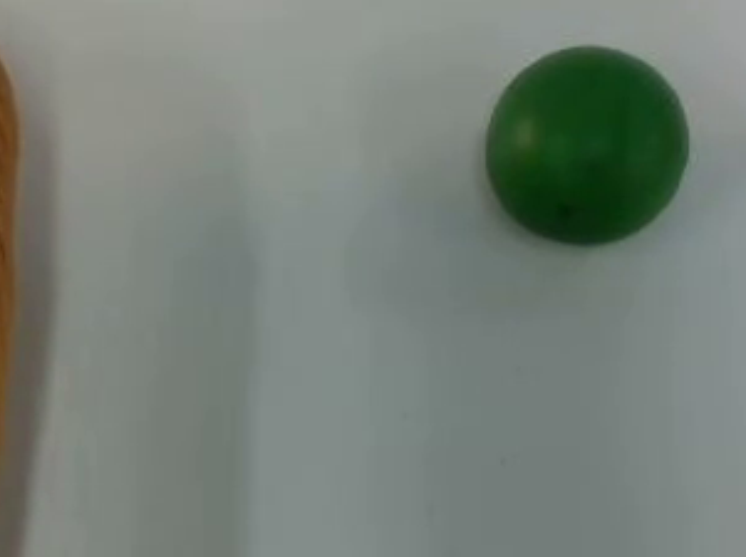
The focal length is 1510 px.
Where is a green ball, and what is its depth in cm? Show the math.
Location: (588, 137)
Edges: (487, 146), (687, 146)
Span in the image = 687 - 487 = 200 px
True span ≈ 4.4 cm
Depth = focal length * true span / span in the image = 1510 * 4.4 / 200 = 33.2 cm
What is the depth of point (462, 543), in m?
0.345
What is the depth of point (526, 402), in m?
0.352
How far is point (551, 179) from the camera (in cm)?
33.5
